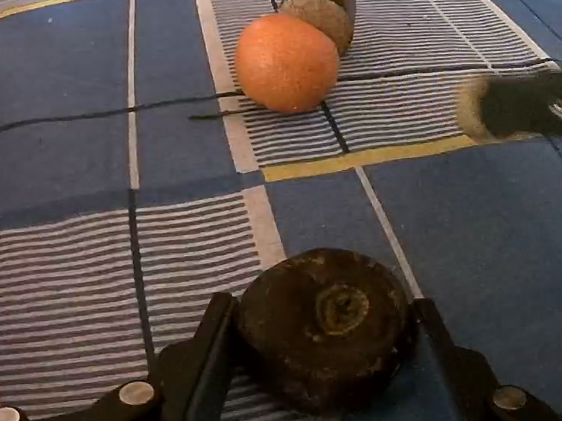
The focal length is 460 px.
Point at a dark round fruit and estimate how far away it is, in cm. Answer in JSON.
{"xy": [326, 328], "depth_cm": 10.1}
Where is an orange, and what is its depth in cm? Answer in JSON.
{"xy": [285, 63], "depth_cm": 15.5}
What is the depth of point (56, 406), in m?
0.10
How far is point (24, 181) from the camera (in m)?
0.14
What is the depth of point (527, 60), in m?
0.22
